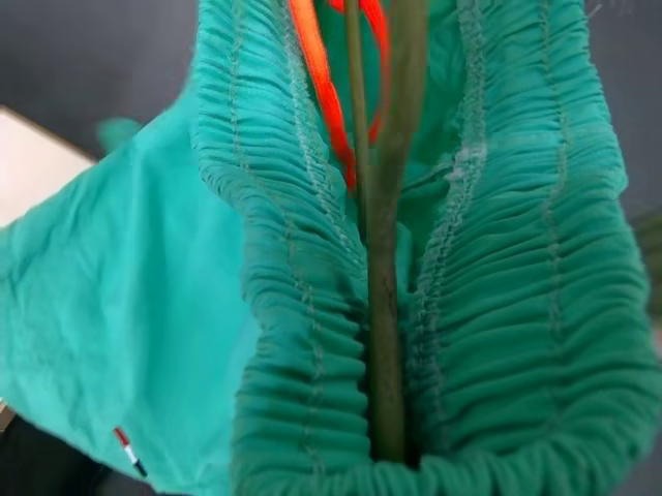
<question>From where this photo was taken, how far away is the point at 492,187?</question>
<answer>9 cm</answer>
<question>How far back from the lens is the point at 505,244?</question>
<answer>9 cm</answer>
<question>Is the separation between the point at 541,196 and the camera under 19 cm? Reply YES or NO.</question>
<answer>YES</answer>
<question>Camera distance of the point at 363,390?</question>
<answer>8 cm</answer>
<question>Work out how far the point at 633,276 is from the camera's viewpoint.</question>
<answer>7 cm</answer>
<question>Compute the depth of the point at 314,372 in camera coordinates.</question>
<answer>7 cm</answer>
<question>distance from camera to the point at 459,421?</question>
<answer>7 cm</answer>
